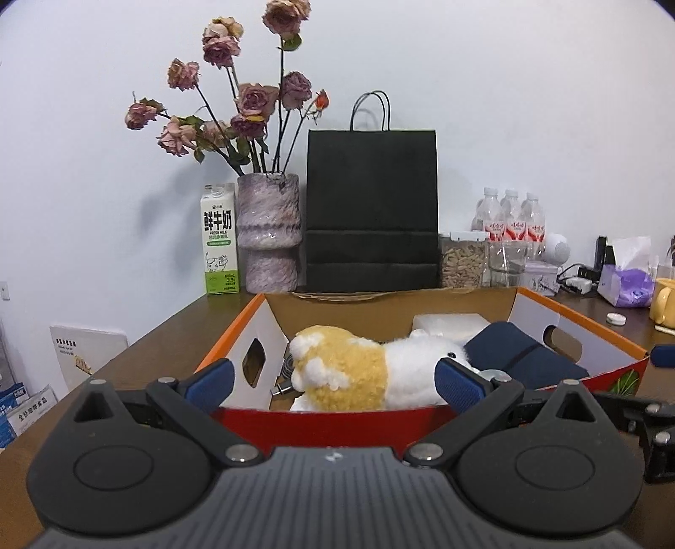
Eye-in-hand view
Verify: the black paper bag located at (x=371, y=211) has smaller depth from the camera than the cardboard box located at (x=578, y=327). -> No
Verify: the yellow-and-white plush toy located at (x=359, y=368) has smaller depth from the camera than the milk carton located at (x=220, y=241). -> Yes
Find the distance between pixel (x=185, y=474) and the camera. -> Approximately 4.8 centimeters
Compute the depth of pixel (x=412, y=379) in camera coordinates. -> Approximately 19.0 centimeters
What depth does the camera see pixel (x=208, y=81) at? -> Approximately 63.1 centimeters
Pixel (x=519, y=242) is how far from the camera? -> Approximately 63.4 centimeters
